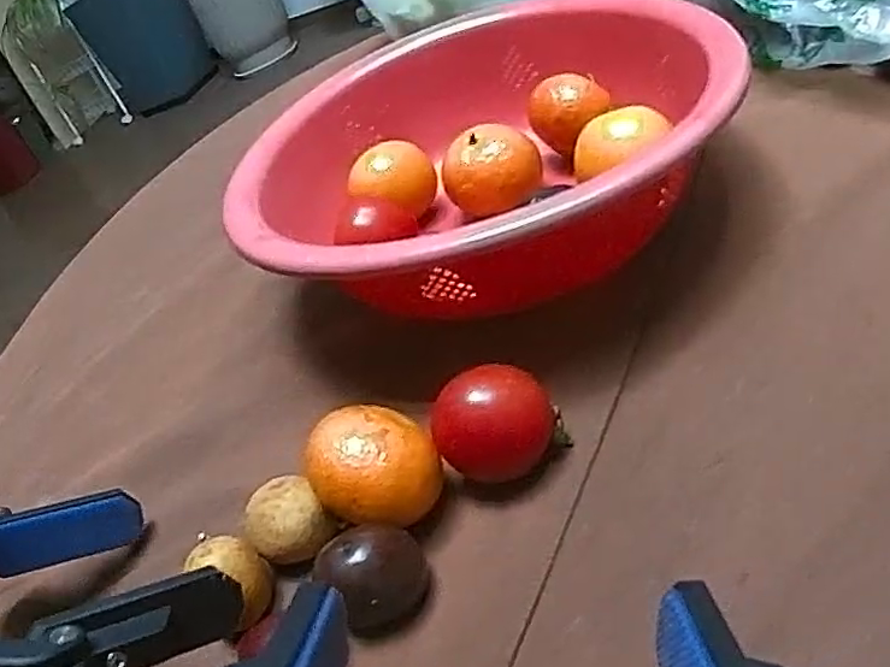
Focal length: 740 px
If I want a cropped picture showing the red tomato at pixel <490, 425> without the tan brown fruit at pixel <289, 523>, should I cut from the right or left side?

Left.

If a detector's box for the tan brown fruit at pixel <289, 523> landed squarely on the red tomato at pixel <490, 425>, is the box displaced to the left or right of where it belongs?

Right.

